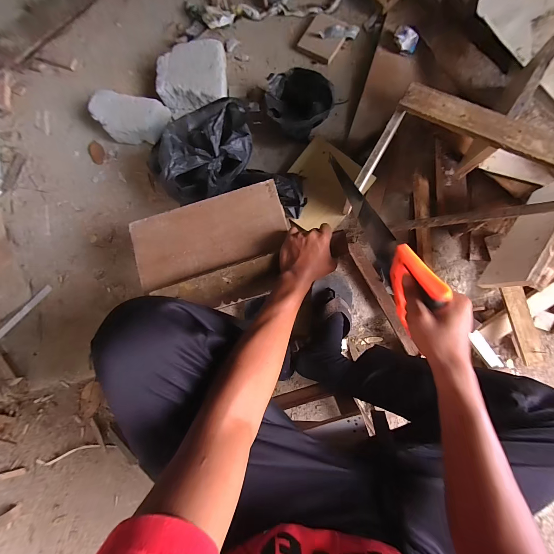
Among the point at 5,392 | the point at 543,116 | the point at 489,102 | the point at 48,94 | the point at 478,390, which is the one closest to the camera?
the point at 478,390

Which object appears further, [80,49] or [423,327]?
[80,49]

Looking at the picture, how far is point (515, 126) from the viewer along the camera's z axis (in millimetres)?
466

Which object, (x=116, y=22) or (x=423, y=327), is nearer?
(x=423, y=327)

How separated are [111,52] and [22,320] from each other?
35.91 inches

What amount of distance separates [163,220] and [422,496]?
2.113 feet

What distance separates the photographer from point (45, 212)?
785 millimetres

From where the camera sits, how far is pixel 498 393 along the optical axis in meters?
0.411

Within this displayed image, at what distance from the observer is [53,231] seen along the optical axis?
766mm

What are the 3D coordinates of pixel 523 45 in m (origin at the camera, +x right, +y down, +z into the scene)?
(0.597, -0.563, 0.606)

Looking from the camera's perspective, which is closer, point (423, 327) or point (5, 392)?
point (423, 327)

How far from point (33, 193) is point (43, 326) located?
421mm

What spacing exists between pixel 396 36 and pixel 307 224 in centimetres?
57.1

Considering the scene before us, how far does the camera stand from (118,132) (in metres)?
0.717

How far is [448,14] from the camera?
0.687 metres

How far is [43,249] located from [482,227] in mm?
1267

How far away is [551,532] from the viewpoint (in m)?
0.629

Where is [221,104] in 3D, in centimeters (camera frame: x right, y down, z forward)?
(-13.3, -41.4, 59.7)

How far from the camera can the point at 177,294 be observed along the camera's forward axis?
1.559ft

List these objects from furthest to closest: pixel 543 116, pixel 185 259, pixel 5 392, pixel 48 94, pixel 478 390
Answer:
1. pixel 48 94
2. pixel 5 392
3. pixel 543 116
4. pixel 185 259
5. pixel 478 390

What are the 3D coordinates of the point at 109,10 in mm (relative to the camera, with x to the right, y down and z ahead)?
(-565, -897, 840)

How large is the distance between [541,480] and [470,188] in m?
0.612

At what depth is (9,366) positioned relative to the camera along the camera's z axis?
0.742 meters
